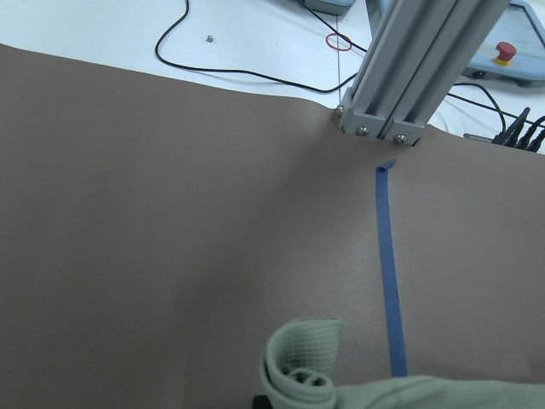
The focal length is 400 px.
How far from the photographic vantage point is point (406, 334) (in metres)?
0.242

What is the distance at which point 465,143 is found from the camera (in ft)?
1.172

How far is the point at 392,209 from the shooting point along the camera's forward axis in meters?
0.297

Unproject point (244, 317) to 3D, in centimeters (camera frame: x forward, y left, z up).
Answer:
(22.8, 1.6, -6.4)

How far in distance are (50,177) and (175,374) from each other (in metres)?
0.152

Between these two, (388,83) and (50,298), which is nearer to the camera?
(50,298)

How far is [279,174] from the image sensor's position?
0.296 metres

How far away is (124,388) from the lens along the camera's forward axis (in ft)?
0.647

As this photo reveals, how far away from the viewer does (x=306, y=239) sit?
26.7 cm

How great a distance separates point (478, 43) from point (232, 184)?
0.193 metres

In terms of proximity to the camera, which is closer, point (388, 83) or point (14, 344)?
point (14, 344)

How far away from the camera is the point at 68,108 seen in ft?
0.965

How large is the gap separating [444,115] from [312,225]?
345 millimetres

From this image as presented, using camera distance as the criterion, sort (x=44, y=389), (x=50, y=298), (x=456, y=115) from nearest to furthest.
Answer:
(x=44, y=389) < (x=50, y=298) < (x=456, y=115)

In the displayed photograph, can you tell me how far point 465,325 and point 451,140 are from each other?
0.175 meters

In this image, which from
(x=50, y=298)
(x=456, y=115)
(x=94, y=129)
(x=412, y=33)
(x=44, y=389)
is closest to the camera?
(x=44, y=389)

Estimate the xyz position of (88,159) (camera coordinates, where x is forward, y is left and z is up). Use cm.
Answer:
(27.2, 12.7, 3.2)

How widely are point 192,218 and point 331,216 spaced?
0.319 ft

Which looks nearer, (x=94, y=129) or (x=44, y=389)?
(x=44, y=389)

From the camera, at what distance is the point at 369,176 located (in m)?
0.311

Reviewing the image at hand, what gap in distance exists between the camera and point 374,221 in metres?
0.287

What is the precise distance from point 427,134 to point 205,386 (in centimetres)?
27.7

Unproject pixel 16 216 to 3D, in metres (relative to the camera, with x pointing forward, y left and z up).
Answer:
(0.239, 0.155, -0.006)
